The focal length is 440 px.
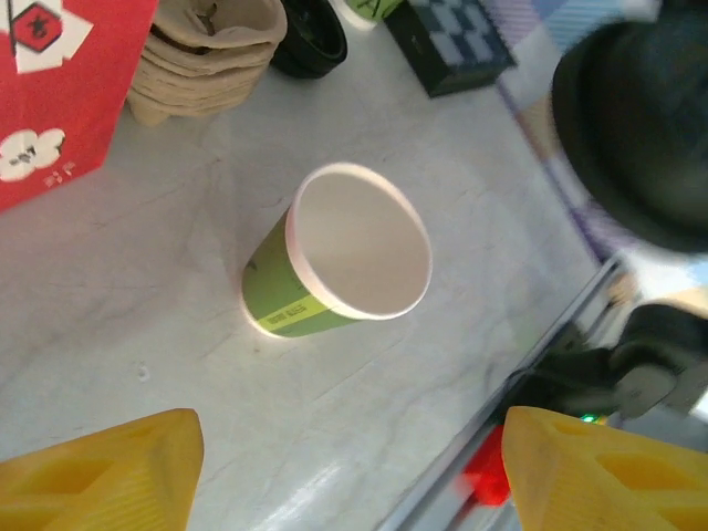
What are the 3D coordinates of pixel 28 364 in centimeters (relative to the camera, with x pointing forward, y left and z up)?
(21.7, 16.1, -4.9)

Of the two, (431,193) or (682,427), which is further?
(682,427)

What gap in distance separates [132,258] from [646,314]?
41.1 centimetres

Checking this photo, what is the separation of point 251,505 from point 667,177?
25.7cm

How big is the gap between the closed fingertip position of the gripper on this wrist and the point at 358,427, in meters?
0.233

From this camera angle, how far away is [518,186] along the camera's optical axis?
1.875 ft

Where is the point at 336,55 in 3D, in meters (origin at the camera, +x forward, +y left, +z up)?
(0.387, 0.010, 0.189)

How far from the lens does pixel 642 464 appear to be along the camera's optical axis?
0.229ft

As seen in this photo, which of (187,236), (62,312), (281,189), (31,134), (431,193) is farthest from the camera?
(431,193)

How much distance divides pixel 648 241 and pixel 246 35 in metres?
0.222

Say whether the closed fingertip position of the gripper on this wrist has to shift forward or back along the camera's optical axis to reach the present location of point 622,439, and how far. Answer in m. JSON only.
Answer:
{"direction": "back", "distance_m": 0.020}

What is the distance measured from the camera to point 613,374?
0.373 metres

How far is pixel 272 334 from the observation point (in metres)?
0.298

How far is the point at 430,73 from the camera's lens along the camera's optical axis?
507 millimetres

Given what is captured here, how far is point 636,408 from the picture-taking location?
361mm

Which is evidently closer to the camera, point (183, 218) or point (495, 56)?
point (183, 218)

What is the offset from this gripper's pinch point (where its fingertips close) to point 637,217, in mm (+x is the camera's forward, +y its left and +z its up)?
(43, -90, 51)

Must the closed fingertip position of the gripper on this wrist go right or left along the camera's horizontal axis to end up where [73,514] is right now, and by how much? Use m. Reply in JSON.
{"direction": "left", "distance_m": 0.036}

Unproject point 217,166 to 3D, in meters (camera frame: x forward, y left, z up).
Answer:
(0.320, 0.096, 0.074)

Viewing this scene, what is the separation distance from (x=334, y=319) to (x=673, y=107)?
161 mm

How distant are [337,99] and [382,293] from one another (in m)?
0.257

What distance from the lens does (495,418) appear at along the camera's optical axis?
39.3cm

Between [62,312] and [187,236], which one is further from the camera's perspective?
[187,236]

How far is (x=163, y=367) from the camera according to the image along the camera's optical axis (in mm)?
252

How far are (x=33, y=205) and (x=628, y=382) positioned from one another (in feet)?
1.456

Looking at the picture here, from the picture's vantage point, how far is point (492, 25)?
0.607m

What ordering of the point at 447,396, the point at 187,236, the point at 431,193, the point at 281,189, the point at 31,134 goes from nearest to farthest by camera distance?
the point at 31,134 < the point at 187,236 < the point at 281,189 < the point at 447,396 < the point at 431,193
